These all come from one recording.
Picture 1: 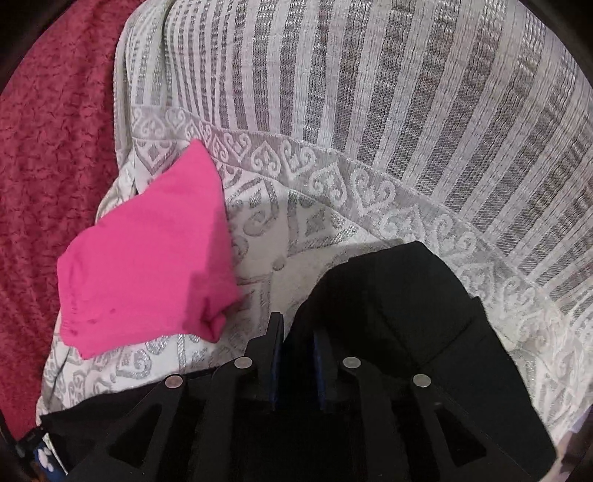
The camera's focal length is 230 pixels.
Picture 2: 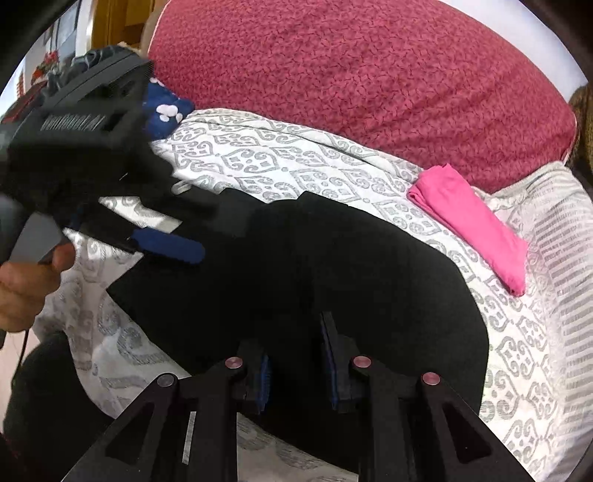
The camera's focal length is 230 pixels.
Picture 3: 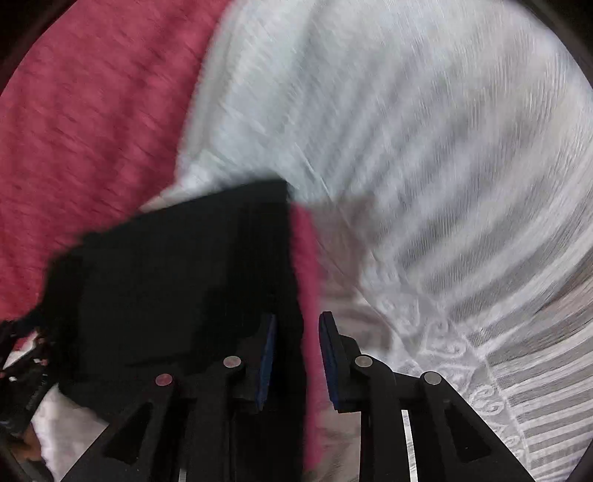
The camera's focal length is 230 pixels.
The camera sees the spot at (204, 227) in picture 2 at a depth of 8.1 inches.
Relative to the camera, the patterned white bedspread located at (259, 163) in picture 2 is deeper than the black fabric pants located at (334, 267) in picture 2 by 7.0 inches.
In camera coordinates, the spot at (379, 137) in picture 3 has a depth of 3.8 inches.
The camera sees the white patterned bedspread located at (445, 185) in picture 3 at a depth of 3.2 inches.
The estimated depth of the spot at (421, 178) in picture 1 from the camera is 4.1 inches.
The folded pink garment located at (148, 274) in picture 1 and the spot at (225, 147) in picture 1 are 5.2 inches apart.
